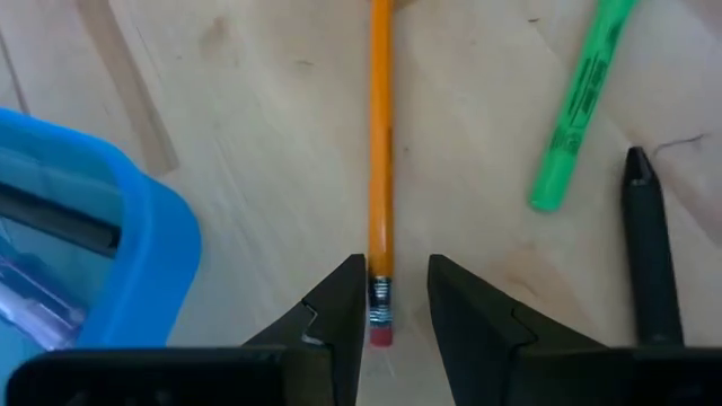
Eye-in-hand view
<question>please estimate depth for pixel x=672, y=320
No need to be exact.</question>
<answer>4 inches</answer>
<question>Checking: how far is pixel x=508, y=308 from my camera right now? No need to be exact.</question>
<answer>3 inches</answer>
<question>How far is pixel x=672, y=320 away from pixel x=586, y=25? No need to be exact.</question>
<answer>4 inches</answer>
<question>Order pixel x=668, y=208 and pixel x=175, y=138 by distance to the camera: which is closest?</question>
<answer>pixel x=668, y=208</answer>
